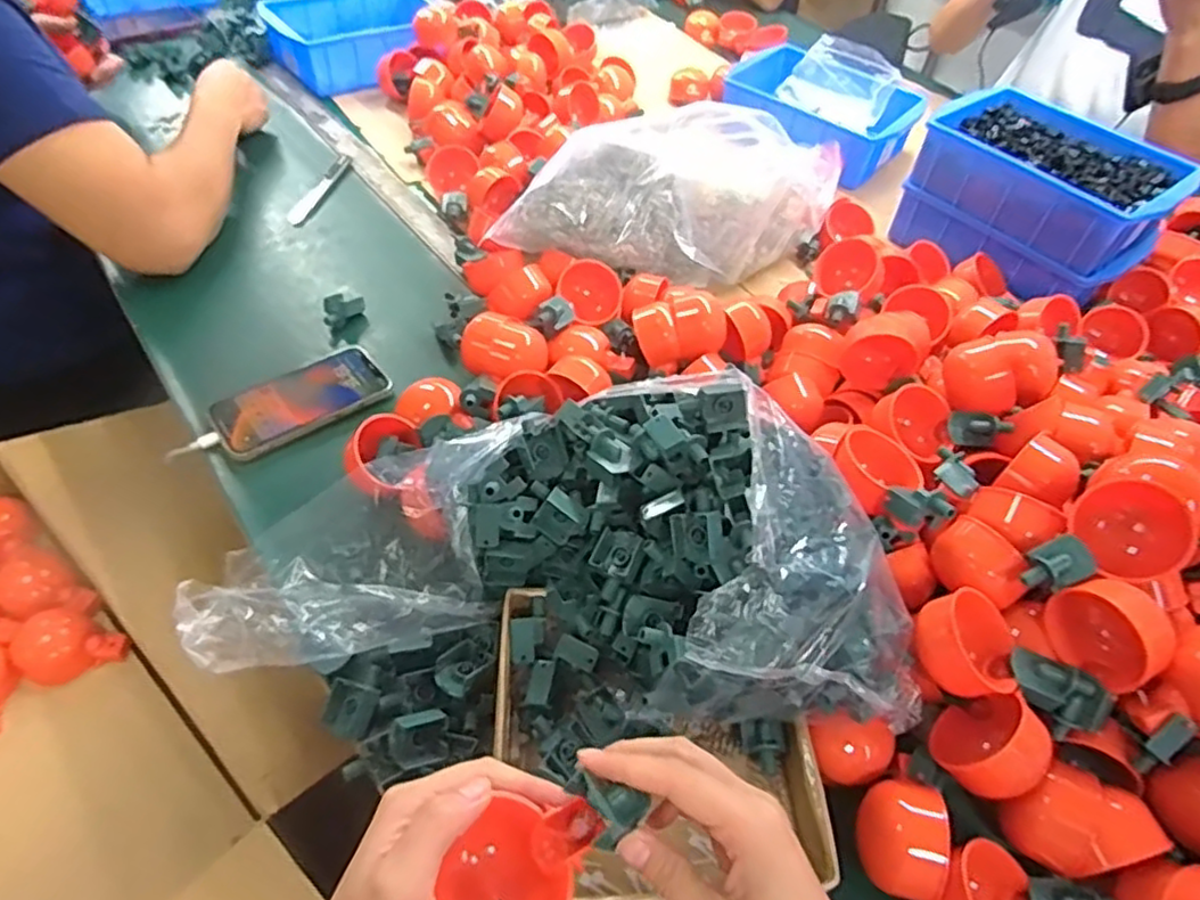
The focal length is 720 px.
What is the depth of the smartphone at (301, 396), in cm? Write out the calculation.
Edges: (220, 438), (381, 369)
Real span parallel to the image plane ≈ 15.6 cm
Apparent span = √((381 - 220)² + (438 - 369)²) = 175 px
Depth = focal length · real span / apparent span = 720 · 15.6 / 175 = 64.2 cm
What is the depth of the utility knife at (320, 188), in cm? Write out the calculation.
Edges: (351, 158), (290, 224)
Real span parallel to the image plane ≈ 10.9 cm
Apparent span = √((351 - 290)² + (224 - 158)²) = 90 px
Depth = focal length · real span / apparent span = 720 · 10.9 / 90 = 87.2 cm
